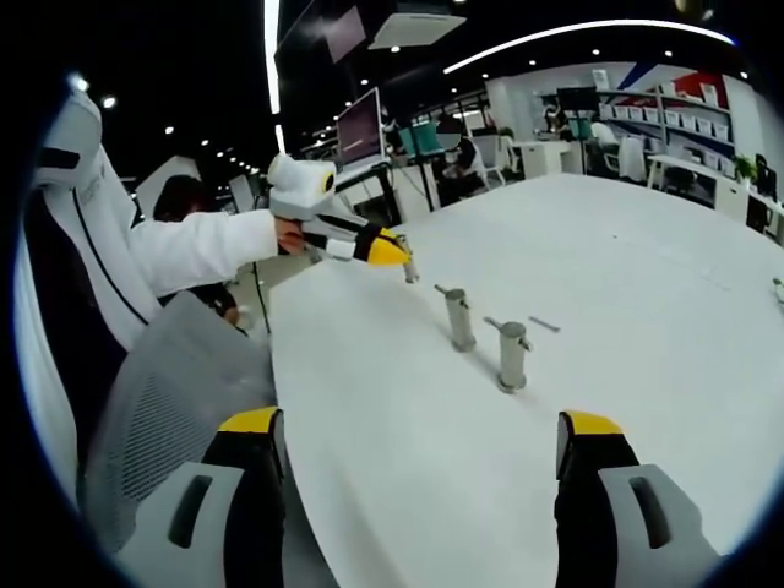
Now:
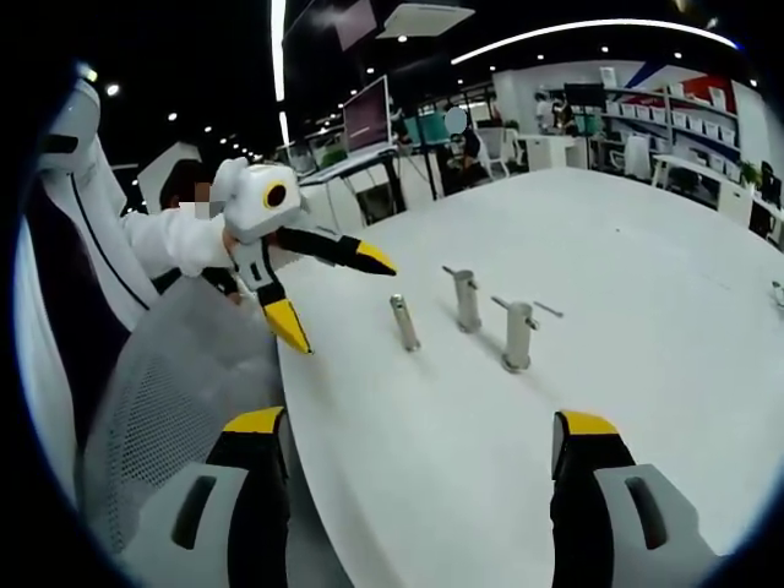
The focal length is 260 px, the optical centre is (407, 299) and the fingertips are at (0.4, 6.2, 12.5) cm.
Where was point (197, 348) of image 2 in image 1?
[194, 365]
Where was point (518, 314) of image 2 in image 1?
[511, 335]
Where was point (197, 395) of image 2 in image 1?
[196, 409]
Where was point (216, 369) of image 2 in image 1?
[213, 385]
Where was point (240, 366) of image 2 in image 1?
[237, 384]
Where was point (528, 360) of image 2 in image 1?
[523, 380]
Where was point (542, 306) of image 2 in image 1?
[538, 321]
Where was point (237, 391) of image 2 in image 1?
[234, 407]
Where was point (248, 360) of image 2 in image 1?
[244, 378]
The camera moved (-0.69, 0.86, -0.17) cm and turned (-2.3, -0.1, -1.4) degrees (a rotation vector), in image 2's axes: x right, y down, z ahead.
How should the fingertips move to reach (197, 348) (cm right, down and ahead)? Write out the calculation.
Match in image 1: (194, 365)
Lens distortion: too large to triangulate
Estimated depth ≈ 20.9 cm
Right of the camera ≈ -22.8 cm
Down from the camera ≈ 5.4 cm
Offset = (right, down, depth) - fingertips = (-22.8, 5.4, 20.9) - (0.4, 6.2, 12.5) = (-23.2, -0.8, 8.4) cm
Between the fingers? no
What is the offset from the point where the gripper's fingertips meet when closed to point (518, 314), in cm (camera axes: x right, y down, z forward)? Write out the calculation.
Match in image 1: (511, 335)
Lens distortion: too large to triangulate
Estimated depth ≈ 17.6 cm
Right of the camera ≈ 8.0 cm
Down from the camera ≈ 1.1 cm
Offset = (right, down, depth) - fingertips = (8.0, 1.1, 17.6) - (0.4, 6.2, 12.5) = (7.6, -5.1, 5.1) cm
Between the fingers? no
